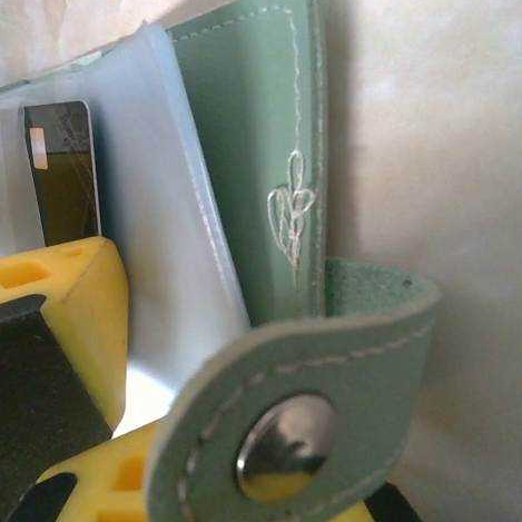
**Question:** The black card at column 63, row 177 - up or down from the gripper's centerline in the wrist image? Answer in JSON.
**Answer:** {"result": "up"}

**Question:** The card holder at column 247, row 133 - up or down from the gripper's centerline in the wrist image? Answer in JSON.
**Answer:** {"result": "up"}

**Question:** Left or right of the gripper: the black card at column 63, row 177? Answer in JSON.
**Answer:** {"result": "left"}

**Question:** Give the depth of the black card at column 63, row 177 relative to the camera. (Unit: cm) A rough figure will do. Answer in JSON.
**Answer:** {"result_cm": 11}

